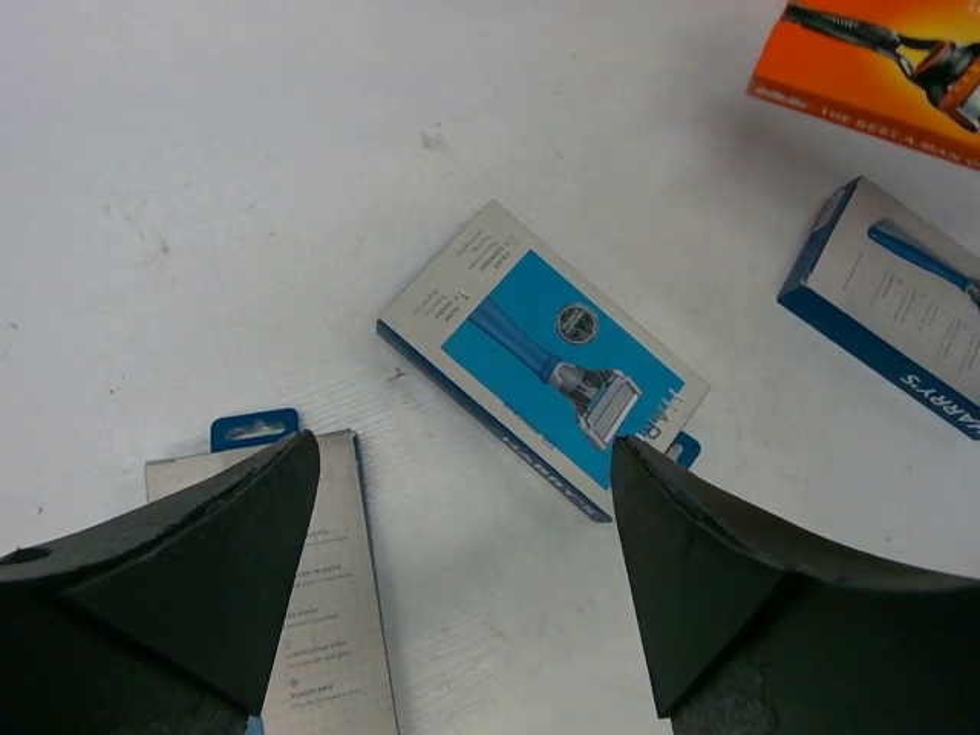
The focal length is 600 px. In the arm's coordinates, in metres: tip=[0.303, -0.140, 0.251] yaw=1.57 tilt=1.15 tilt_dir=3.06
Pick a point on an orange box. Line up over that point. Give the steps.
Orange box: pixel (885, 69)
Spot straight below the gripper: (413, 496)
Offset right in the picture ≈ 0.237 m
Offset up in the picture ≈ 0.224 m
Picture right, in the arm's axes = (cos(yaw), sin(yaw)) = (cos(1.57), sin(1.57)) = (0.001, 1.000)
Picture up, in the arm's axes = (-sin(yaw), cos(yaw)) = (-1.000, 0.001)
Move = offset right × picture right + offset up × picture up = 0.237 × (0.001, 1.000) + 0.224 × (-1.000, 0.001) = (-0.224, 0.237) m
Goal = tip + move = (0.303, -0.140) + (-0.224, 0.237) = (0.079, 0.097) m
Length of the move = √((-0.224)² + 0.237²) = 0.326 m
Lined up already (within 0.02 m)? 0.326 ≥ 0.02, so no
